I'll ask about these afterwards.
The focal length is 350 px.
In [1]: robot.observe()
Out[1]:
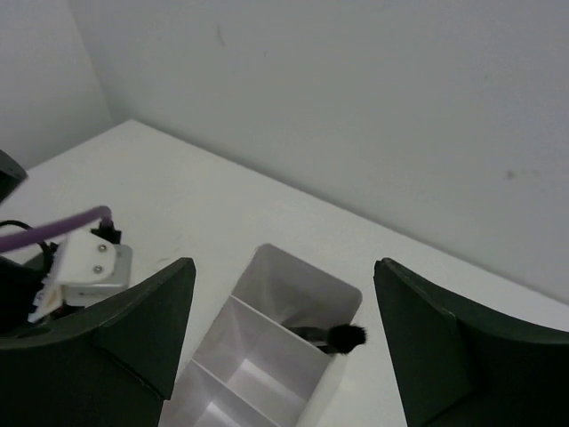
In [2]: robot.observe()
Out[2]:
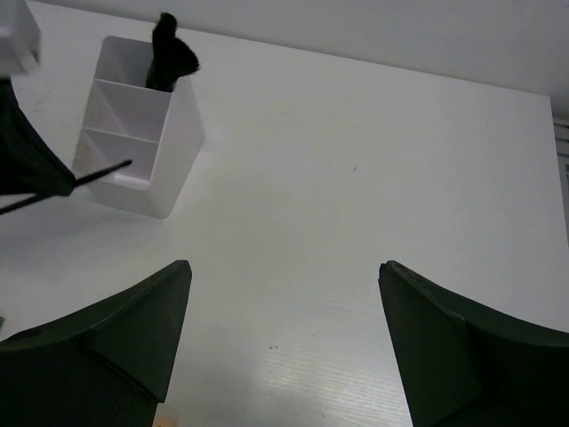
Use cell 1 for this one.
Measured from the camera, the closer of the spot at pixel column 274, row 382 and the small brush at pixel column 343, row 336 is the small brush at pixel column 343, row 336.
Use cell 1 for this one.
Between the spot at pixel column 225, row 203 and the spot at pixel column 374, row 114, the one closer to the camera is the spot at pixel column 374, row 114.
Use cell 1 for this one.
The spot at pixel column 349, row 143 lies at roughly 17.7 inches from the camera.
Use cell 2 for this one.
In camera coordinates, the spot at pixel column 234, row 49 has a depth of 22.5 inches.
